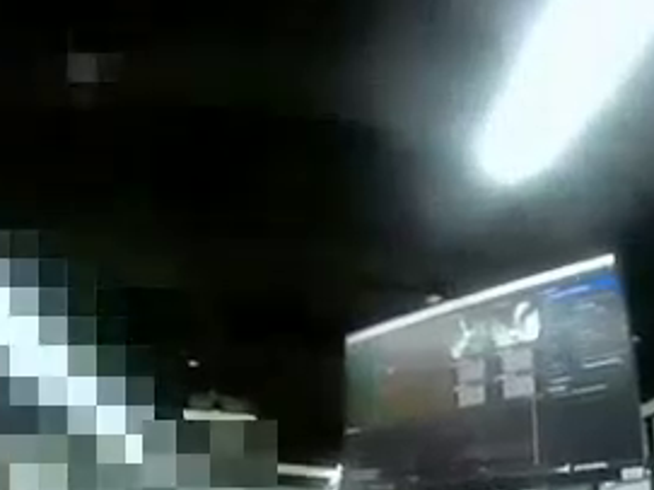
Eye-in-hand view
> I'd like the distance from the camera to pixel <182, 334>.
388 cm
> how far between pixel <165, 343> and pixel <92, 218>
148 cm
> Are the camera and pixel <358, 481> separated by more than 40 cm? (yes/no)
Yes
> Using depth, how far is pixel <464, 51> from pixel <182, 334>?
294 cm
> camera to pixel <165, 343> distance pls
401 cm
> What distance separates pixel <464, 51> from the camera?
186 cm
